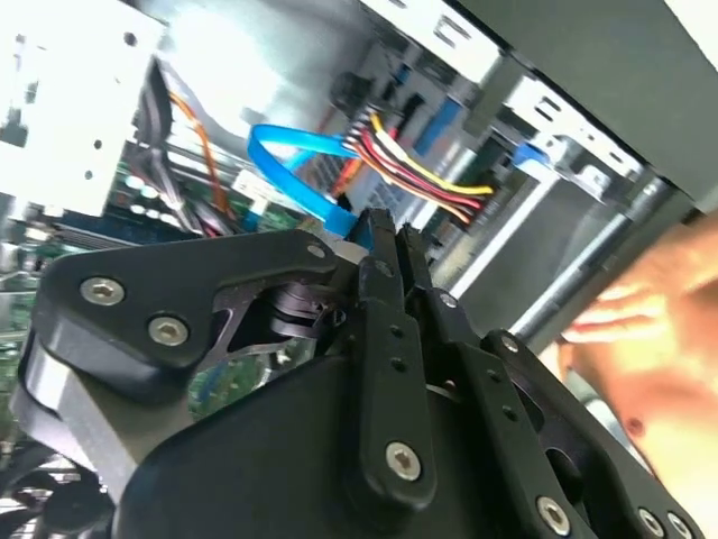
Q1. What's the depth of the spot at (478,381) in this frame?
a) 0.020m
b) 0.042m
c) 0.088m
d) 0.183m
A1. c

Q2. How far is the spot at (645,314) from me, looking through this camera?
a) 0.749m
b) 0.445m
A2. b

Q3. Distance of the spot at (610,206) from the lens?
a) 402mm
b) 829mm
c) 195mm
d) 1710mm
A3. c

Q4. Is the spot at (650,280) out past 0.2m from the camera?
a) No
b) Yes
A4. b

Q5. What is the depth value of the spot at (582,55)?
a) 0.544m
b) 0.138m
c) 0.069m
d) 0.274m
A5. b

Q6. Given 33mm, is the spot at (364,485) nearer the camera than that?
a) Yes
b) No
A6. b

